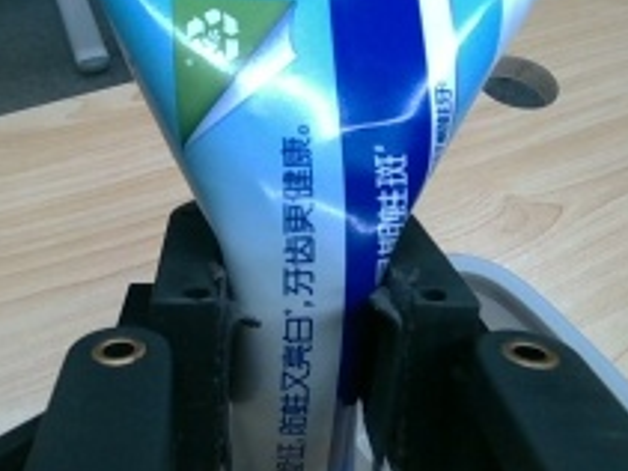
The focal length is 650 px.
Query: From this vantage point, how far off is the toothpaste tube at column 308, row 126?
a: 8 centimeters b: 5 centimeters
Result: a
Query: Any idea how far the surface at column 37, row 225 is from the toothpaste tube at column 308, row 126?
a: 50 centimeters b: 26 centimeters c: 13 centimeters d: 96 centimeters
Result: b
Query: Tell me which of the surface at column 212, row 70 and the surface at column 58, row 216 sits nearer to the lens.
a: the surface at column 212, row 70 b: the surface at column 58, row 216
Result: a
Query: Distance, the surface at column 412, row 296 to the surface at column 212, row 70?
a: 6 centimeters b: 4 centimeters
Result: b
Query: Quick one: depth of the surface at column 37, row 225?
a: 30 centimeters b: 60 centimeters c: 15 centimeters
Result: a
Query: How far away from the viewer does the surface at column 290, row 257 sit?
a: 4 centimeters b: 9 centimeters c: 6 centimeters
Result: b
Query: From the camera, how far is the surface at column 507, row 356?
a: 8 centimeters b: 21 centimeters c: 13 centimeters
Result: a
